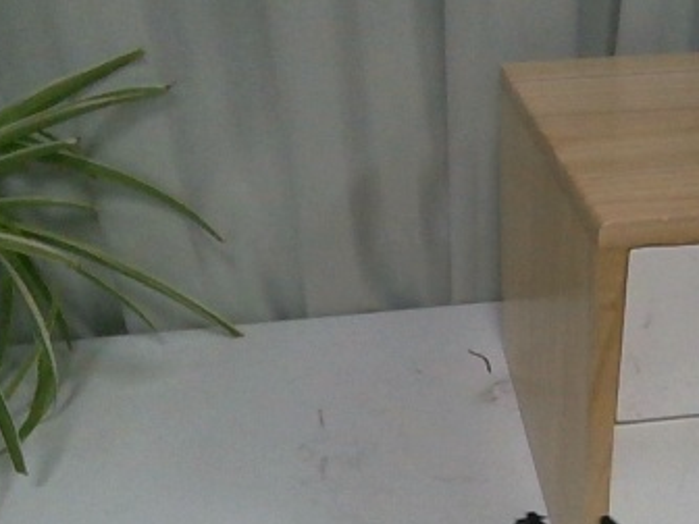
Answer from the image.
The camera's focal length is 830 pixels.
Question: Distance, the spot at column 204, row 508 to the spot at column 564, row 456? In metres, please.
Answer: ~0.222 m.

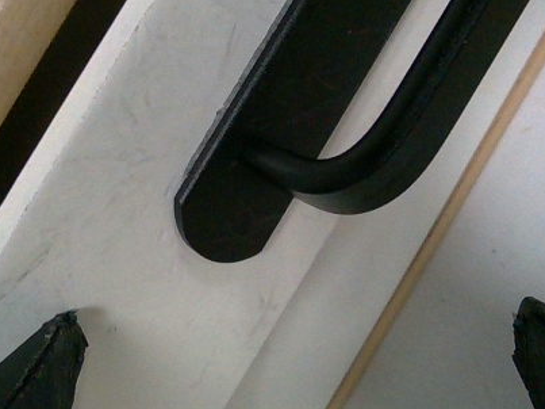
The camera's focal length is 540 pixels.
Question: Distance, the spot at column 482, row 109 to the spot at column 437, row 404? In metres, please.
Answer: ~0.125 m.

